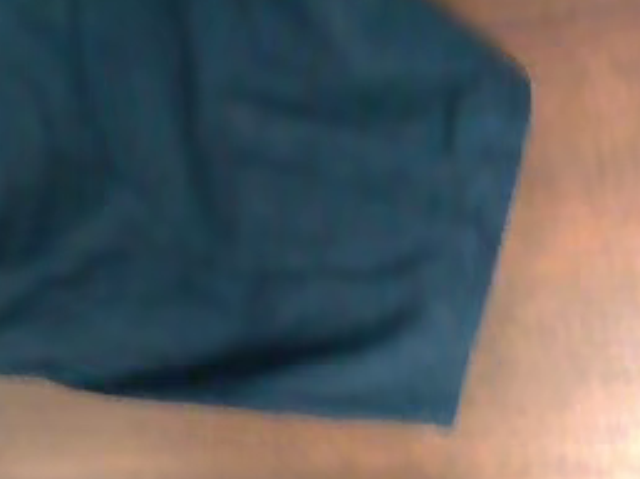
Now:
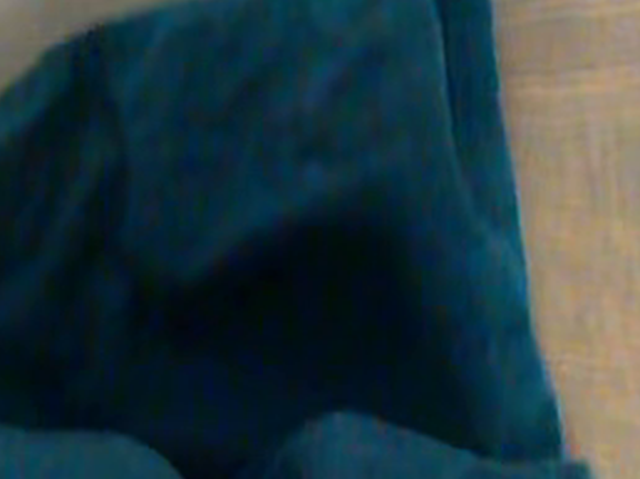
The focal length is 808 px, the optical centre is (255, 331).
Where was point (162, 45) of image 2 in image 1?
out of view
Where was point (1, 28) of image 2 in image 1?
out of view
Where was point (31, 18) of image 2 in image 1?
out of view
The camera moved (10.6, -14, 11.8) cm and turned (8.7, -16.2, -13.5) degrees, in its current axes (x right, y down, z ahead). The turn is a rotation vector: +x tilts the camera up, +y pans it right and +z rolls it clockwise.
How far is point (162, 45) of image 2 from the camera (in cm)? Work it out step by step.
In image 1: out of view, so can't triangulate
Depth by eye ≈ 28.1 cm
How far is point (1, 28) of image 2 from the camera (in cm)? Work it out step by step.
In image 1: out of view, so can't triangulate
Depth by eye ≈ 33.4 cm
